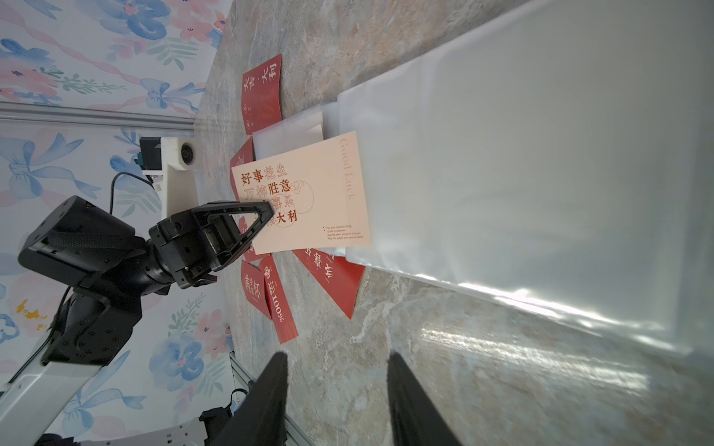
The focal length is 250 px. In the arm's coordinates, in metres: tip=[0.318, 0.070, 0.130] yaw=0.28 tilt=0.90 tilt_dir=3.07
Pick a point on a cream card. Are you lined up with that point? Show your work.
Cream card: pixel (308, 180)
Where the gripper would land, going straight down: (469, 285)
Gap right in the picture ≈ -0.146 m
Gap up in the picture ≈ 0.060 m
Picture right, in the arm's axes = (cos(yaw), sin(yaw)) = (cos(0.28), sin(0.28)) = (0.961, 0.276)
Picture up, in the arm's axes = (-sin(yaw), cos(yaw)) = (-0.276, 0.961)
Move = gap right × picture right + gap up × picture up = -0.146 × (0.961, 0.276) + 0.060 × (-0.276, 0.961) = (-0.157, 0.017) m
Goal = tip + move = (0.318, 0.070) + (-0.157, 0.017) = (0.161, 0.087) m
Distance to move = √((-0.157)² + 0.017²) = 0.158 m
Lined up (within 0.02 m)? 0.158 ≥ 0.02, so no
